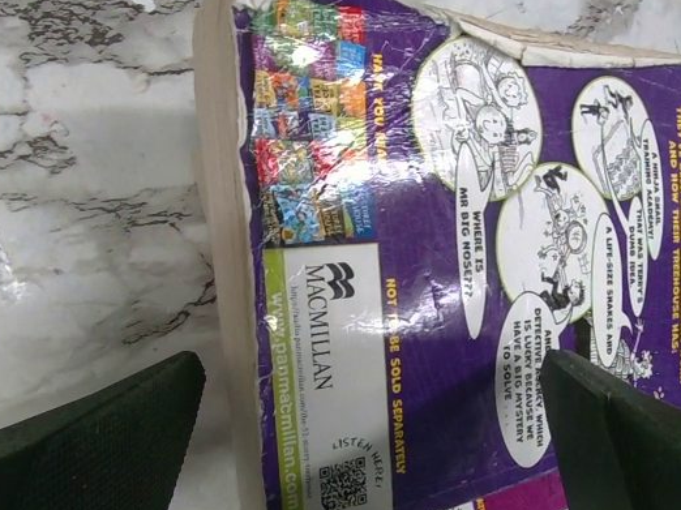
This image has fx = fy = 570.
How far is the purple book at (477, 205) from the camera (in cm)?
15.3
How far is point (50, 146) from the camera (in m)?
0.17
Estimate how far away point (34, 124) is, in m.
0.16
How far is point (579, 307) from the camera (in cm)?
17.0
